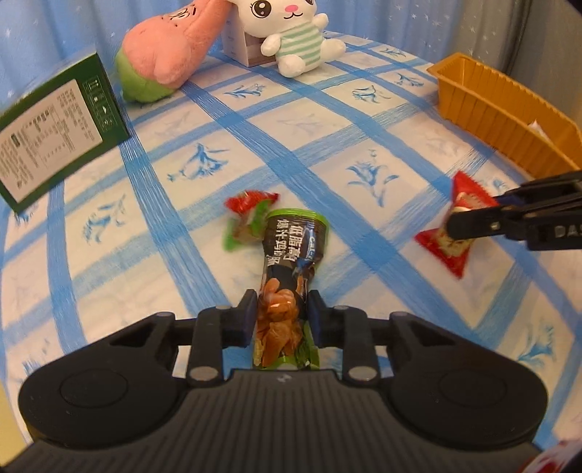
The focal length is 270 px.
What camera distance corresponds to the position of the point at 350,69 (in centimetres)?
38.5

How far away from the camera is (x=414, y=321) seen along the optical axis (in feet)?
0.278

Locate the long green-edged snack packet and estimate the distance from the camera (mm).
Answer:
[291, 262], 163 mm

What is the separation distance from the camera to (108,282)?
0.181 metres

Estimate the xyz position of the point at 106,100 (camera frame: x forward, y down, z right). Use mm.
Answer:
(243, -153, -209)

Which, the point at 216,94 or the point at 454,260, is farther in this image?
the point at 216,94

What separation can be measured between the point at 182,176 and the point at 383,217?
0.610 feet

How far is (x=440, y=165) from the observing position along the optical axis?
9.74 inches

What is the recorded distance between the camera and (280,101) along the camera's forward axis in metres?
0.319

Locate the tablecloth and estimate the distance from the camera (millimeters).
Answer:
(327, 146), 263 millimeters

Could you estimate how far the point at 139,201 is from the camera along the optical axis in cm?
22.9

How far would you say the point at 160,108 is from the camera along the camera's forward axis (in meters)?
0.336

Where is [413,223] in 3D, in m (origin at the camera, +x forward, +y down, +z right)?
(0.207, -0.005, 0.107)

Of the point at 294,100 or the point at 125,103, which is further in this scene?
the point at 125,103

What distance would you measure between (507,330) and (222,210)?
0.828 feet

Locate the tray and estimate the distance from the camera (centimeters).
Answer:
(491, 106), 21.9 centimeters

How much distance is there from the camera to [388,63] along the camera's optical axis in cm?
41.3

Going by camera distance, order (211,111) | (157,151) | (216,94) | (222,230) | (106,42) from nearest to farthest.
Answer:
(222,230) < (157,151) < (211,111) < (216,94) < (106,42)

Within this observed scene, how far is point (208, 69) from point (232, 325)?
1.543ft

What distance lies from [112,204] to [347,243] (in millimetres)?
221
